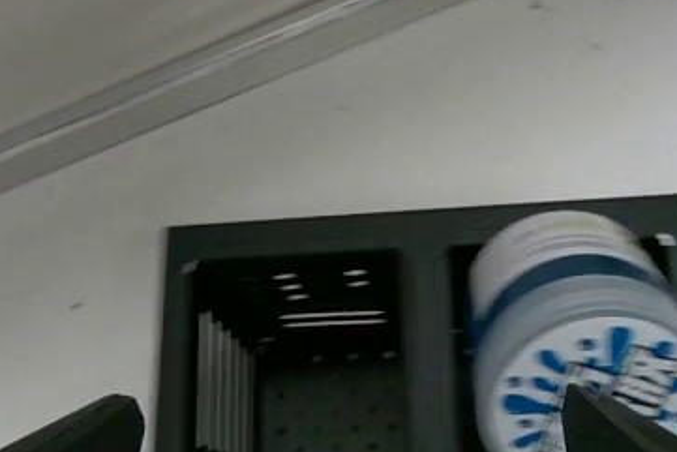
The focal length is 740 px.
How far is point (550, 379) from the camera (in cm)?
20.0
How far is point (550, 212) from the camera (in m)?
0.258
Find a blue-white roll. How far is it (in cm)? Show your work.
Pixel: (574, 306)
Opposite edges: (475, 388), (675, 304)
Span in pixels = sqrt((675 - 475)^2 + (388 - 304)^2) = 217 px
Real span: about 5.9 cm
Distance = focal length * real span / span in pixels = 740 * 5.9 / 217 = 20.1 cm
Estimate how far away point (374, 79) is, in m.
0.435
